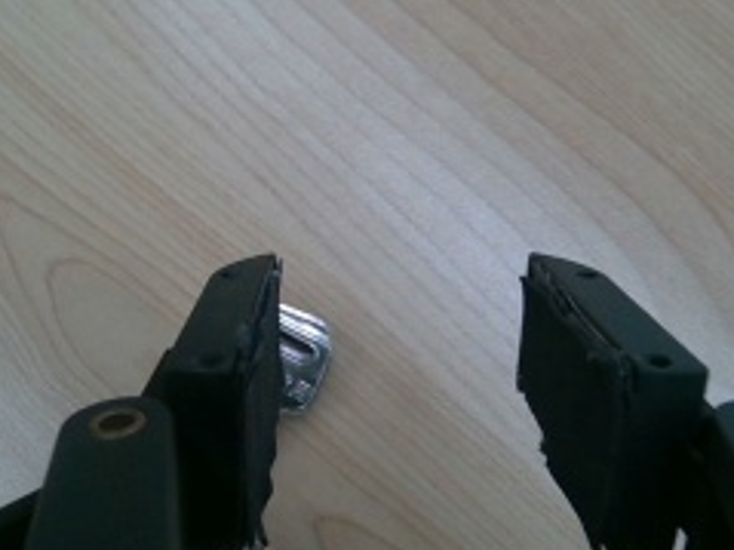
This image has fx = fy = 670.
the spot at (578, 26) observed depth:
0.191 metres
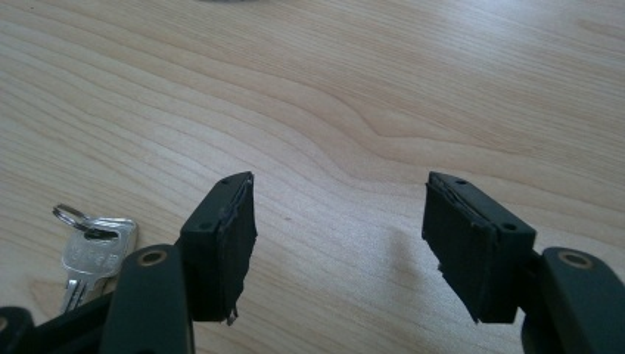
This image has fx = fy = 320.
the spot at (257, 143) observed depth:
0.150 metres
